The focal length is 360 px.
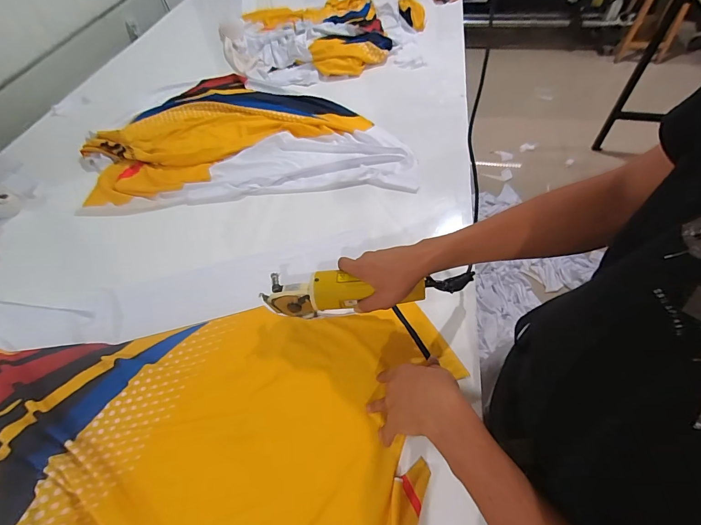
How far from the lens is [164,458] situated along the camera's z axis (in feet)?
1.606

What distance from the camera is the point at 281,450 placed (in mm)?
488

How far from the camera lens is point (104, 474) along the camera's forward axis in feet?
1.585

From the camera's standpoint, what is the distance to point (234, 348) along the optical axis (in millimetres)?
581

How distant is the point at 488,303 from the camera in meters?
1.518

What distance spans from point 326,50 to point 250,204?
0.629 m

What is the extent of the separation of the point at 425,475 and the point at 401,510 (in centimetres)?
5.0

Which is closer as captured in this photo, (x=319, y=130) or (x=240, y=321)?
(x=240, y=321)

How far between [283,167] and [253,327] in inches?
16.38

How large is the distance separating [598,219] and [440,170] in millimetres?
476

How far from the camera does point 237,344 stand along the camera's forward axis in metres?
0.585

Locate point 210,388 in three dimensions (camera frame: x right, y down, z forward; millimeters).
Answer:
(-212, 191, 546)

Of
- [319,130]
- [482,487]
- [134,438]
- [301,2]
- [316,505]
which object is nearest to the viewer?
[482,487]

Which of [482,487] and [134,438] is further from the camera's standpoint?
[134,438]

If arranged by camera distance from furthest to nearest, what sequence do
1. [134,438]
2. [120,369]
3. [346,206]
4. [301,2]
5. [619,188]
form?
1. [301,2]
2. [346,206]
3. [120,369]
4. [134,438]
5. [619,188]

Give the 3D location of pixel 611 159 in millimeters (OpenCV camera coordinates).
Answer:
(1546, -610, 2157)

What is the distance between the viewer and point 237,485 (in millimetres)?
469

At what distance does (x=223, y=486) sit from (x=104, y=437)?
19.6 centimetres

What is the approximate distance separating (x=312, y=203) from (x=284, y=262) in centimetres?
16.5

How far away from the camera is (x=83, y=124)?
1.160 m

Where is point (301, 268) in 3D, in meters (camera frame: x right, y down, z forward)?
(-0.094, 0.012, 0.682)

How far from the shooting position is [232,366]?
22.20 inches

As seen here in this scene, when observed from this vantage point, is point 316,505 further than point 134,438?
No
